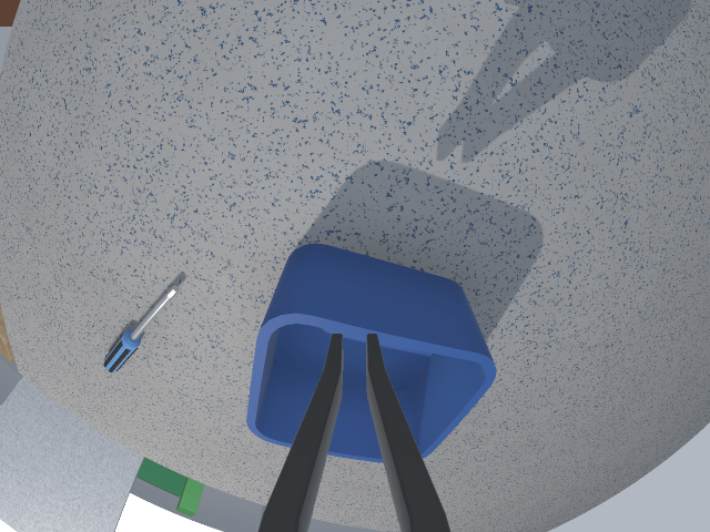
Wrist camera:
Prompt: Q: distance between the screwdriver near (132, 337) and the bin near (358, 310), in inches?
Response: Approximately 8.4 inches.

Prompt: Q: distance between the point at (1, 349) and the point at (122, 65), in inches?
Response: Approximately 58.6 inches.

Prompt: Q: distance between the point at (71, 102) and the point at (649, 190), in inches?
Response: Approximately 16.7 inches.

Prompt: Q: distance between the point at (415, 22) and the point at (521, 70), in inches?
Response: Approximately 2.6 inches.

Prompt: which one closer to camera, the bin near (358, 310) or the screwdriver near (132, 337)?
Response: Going with the bin.

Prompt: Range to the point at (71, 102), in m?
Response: Somewhere near 0.152 metres.

